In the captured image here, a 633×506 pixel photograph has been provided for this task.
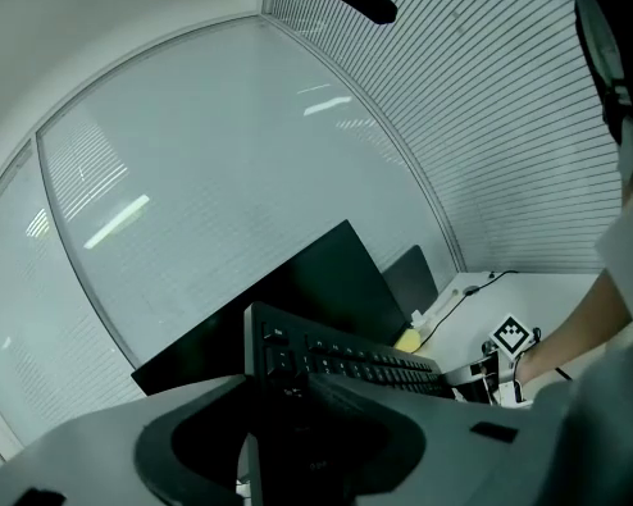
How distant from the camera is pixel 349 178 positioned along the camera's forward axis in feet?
2.274

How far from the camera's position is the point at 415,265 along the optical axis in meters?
0.687

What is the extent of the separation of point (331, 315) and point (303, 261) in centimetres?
14.5

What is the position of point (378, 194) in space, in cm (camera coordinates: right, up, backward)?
(23.6, 22.3, -72.8)

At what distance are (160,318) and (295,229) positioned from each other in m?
0.515

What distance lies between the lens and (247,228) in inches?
22.24

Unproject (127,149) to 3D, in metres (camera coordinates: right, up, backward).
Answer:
(-0.639, 0.404, -0.454)

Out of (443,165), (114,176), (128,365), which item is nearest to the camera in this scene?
(128,365)

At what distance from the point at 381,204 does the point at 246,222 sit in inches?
19.27

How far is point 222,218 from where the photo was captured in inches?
21.39

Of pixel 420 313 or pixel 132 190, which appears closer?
pixel 132 190

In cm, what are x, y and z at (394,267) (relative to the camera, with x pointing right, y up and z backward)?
(26.4, -4.4, -65.1)

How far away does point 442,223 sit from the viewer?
81.6cm

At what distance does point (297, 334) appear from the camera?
11.2 cm

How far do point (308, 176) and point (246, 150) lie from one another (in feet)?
0.730

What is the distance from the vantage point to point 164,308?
458mm

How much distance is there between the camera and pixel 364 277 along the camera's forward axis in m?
0.518

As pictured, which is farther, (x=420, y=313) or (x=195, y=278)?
(x=420, y=313)

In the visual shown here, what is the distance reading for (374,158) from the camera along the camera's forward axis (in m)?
0.742

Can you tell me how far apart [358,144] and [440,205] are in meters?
0.439

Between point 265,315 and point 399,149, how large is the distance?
3.029ft

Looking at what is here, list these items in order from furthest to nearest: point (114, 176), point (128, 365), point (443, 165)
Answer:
point (443, 165), point (114, 176), point (128, 365)

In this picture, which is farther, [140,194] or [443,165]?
[443,165]
